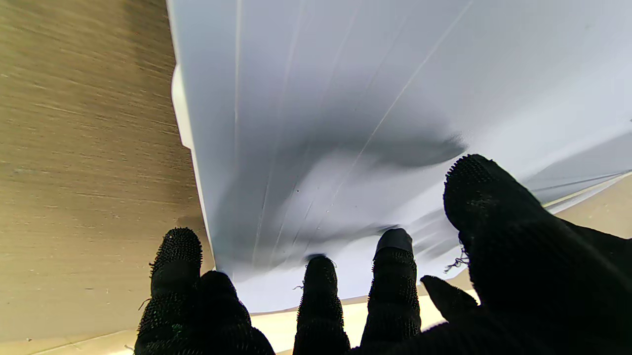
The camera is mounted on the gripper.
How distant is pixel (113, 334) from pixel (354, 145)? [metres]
~0.435 m

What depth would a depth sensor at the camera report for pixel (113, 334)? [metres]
~0.351 m

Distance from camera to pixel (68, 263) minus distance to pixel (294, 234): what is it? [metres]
~0.023 m

